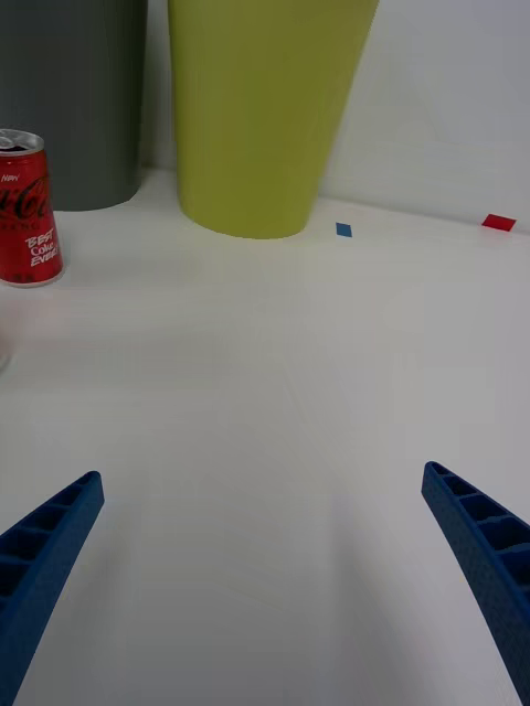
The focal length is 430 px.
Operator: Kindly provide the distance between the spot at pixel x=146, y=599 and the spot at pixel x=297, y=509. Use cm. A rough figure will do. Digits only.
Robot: 9
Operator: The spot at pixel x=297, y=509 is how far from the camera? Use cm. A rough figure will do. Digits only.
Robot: 23
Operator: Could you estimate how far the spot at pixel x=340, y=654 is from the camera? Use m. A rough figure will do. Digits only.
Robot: 0.18
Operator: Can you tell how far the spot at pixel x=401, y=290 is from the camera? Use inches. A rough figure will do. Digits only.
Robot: 17
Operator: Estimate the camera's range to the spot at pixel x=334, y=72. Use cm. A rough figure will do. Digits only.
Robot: 38
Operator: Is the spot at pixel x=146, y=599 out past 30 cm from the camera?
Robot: nope
